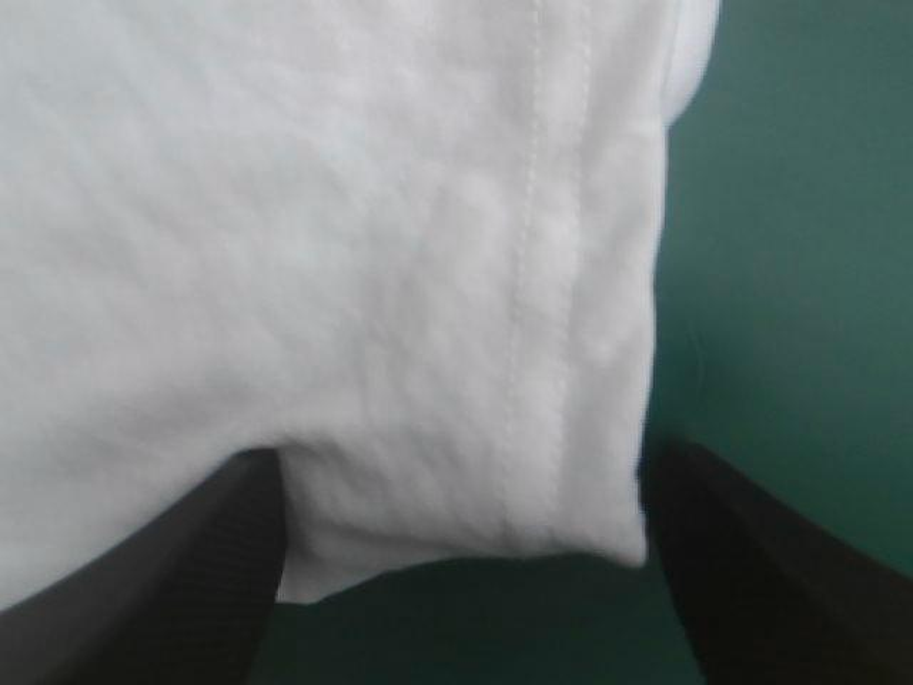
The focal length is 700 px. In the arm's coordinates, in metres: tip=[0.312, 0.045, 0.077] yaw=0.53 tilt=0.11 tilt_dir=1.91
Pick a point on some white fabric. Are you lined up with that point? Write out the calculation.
White fabric: at (347, 234)
Going straight down, the gripper lands at: (462, 494)
Offset right in the picture ≈ -0.019 m
Offset up in the picture ≈ 0.045 m
Picture right, in the arm's axes = (cos(yaw), sin(yaw)) = (cos(0.53), sin(0.53)) = (0.863, 0.506)
Picture up, in the arm's axes = (-sin(yaw), cos(yaw)) = (-0.506, 0.863)
Move = offset right * picture right + offset up * picture up = -0.019 * (0.863, 0.506) + 0.045 * (-0.506, 0.863) = (-0.039, 0.029) m
New position = tip + move = (0.312, 0.045) + (-0.039, 0.029) = (0.273, 0.074) m
Distance to move = sqrt((-0.039)^2 + 0.029^2) = 0.049 m
Lined up (within 0.02 m)? 0.049 >= 0.02, so no
